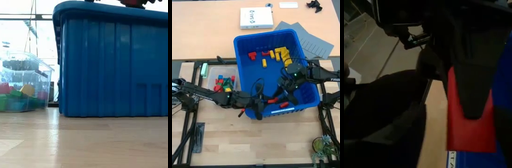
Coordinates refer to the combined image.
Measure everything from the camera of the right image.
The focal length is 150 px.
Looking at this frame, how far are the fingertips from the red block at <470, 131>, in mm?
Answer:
Around 19mm, I'd say.
